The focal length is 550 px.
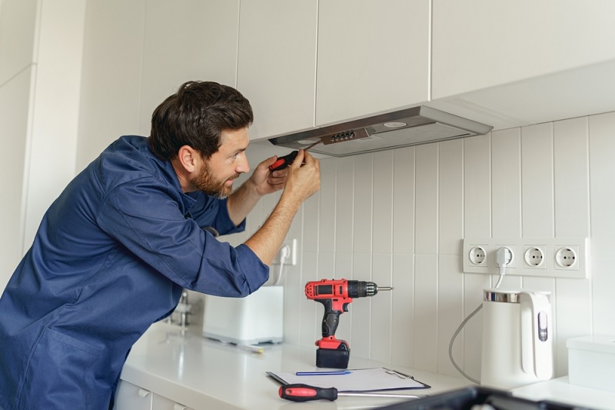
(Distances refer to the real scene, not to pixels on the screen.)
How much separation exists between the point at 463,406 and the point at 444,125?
794mm

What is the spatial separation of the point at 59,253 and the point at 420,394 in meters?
0.95

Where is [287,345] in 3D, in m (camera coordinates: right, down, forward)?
(-0.07, 0.49, 1.90)

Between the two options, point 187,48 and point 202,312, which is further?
point 202,312

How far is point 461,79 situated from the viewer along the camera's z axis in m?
1.05

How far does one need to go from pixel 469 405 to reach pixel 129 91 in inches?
75.6

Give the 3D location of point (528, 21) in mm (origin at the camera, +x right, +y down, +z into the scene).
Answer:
(387, -321, 956)

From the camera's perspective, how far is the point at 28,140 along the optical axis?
2.37 meters

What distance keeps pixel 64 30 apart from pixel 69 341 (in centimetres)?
171

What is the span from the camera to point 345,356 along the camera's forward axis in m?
1.48

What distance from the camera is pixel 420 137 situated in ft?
4.65

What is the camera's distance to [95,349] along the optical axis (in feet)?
4.46

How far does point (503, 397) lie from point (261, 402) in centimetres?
66

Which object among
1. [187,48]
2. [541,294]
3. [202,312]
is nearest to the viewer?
[541,294]

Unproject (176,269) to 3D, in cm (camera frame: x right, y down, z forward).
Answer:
(-30, 15, 125)

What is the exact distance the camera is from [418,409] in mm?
552

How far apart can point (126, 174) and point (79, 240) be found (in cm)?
24

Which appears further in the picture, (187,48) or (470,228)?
(187,48)

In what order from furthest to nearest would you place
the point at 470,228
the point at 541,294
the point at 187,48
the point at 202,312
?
1. the point at 202,312
2. the point at 187,48
3. the point at 470,228
4. the point at 541,294

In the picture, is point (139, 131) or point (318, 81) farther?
point (139, 131)

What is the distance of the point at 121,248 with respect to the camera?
4.53 feet

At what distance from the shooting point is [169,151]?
1418 millimetres

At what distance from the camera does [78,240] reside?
136 cm
